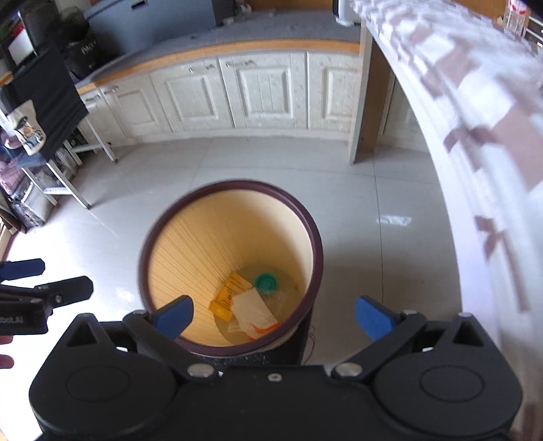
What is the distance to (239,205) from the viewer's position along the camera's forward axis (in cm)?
39.6

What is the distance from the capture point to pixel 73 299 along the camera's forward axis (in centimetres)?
13.5

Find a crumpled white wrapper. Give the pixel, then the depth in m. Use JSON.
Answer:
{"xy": [253, 313], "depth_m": 0.481}

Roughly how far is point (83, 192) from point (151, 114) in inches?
24.20

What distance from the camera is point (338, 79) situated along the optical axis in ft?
2.72

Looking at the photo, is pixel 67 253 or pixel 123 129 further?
pixel 123 129

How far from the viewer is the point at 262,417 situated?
42mm

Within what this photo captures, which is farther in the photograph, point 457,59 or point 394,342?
point 457,59

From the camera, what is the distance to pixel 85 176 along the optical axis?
1.22m

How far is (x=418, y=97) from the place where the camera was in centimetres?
18.3

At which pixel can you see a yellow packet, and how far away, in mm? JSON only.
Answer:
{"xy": [230, 291], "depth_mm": 518}

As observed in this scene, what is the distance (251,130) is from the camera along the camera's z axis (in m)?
1.13

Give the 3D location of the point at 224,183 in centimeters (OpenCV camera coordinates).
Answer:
(-7.8, -7.7, 36.7)

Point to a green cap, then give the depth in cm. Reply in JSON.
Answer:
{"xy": [266, 282], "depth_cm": 54.2}

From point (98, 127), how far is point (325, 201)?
138.1cm

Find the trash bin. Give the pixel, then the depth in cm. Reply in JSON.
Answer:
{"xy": [230, 265], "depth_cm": 53.9}

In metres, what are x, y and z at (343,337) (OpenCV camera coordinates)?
(0.201, 0.307, 0.702)

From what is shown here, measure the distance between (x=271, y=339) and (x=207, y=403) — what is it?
22.0 cm

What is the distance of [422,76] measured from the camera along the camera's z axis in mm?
148

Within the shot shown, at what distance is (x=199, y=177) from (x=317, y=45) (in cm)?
73.8
